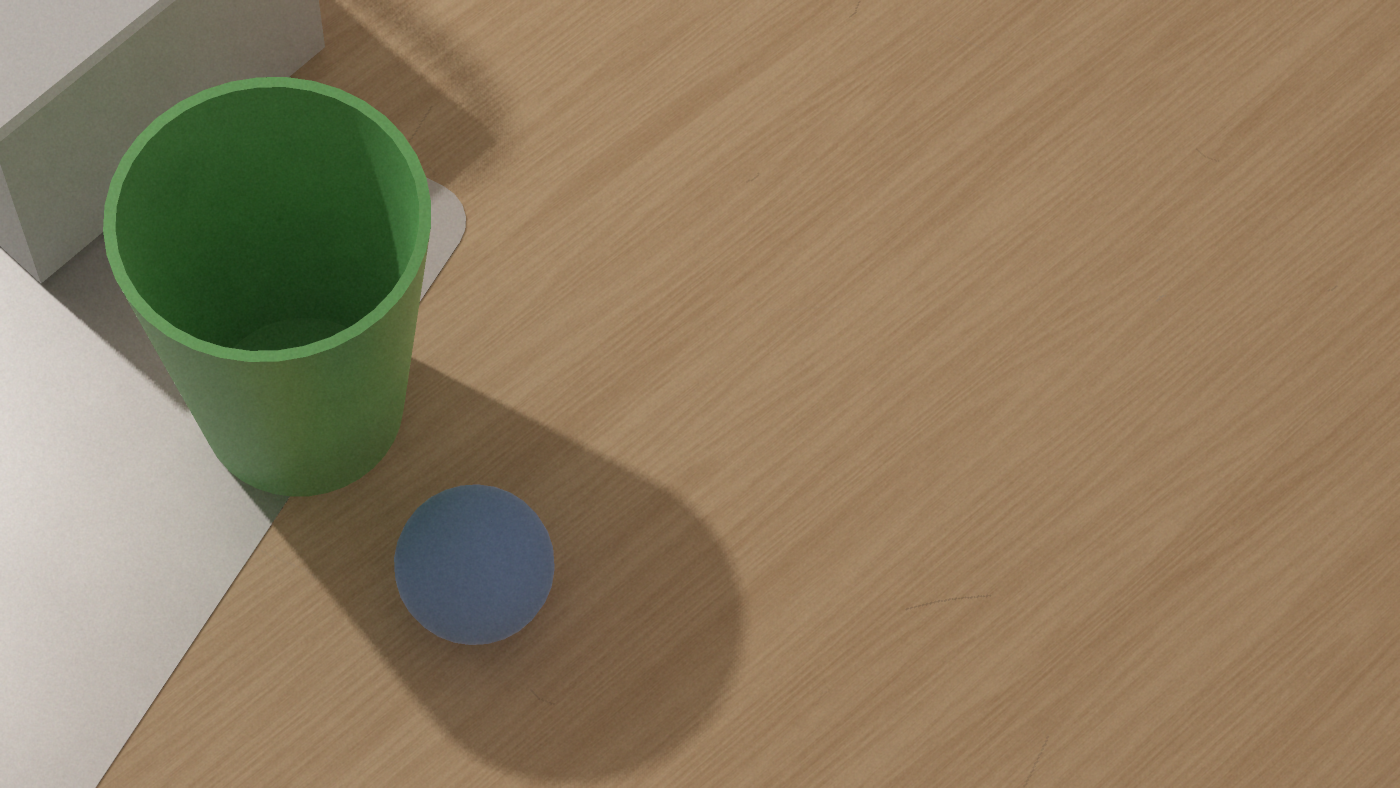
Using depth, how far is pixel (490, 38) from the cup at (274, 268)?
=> about 11.5 centimetres
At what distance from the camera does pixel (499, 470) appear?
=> about 82.1 centimetres
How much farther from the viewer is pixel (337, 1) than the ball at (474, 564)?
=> about 12.2 centimetres
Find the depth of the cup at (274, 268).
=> about 81.2 centimetres
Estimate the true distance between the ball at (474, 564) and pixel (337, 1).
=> about 21.0 centimetres
